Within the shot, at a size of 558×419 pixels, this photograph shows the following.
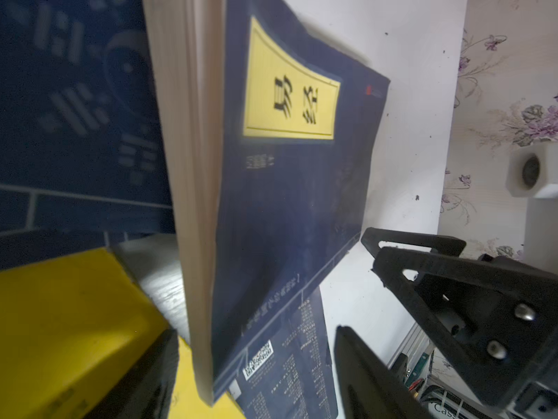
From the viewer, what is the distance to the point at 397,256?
14.7 centimetres

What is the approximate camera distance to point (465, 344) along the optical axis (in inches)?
5.32

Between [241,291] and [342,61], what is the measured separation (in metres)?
0.13

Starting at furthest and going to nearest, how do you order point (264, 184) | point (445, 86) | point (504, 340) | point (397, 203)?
point (445, 86)
point (397, 203)
point (504, 340)
point (264, 184)

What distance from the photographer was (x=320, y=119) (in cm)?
12.4

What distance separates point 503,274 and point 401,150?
0.628 ft

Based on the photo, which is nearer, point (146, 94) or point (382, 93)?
point (146, 94)

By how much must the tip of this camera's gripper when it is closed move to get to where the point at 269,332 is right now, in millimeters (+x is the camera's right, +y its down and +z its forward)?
(4, 3, 15)

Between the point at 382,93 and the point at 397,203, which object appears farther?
the point at 397,203

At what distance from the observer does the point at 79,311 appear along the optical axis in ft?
0.23

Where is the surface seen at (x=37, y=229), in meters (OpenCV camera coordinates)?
(-0.065, 0.005, 0.057)

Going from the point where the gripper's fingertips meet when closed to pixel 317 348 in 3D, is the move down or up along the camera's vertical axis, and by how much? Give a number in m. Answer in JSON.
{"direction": "down", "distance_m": 0.060}

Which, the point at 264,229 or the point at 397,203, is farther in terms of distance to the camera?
the point at 397,203

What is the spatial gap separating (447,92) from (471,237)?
0.31 metres

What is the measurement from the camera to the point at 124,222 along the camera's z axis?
0.07 meters

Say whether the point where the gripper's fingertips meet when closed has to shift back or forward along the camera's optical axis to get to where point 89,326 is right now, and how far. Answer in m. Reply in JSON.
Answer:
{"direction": "back", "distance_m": 0.021}

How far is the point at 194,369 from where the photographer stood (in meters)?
0.08

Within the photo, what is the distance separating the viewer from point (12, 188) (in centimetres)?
4.8

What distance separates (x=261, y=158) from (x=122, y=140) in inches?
1.71

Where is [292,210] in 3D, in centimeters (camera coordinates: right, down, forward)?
(0.6, 0.0, 11.1)

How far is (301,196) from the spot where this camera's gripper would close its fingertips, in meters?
0.06

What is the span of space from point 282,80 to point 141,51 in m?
0.05

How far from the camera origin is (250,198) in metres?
0.08

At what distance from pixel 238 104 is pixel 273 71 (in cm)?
2.3

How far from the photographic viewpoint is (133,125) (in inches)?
2.51

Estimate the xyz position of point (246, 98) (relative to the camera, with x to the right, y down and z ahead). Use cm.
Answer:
(-1.0, -3.2, 7.1)

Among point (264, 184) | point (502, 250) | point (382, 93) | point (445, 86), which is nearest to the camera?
point (264, 184)
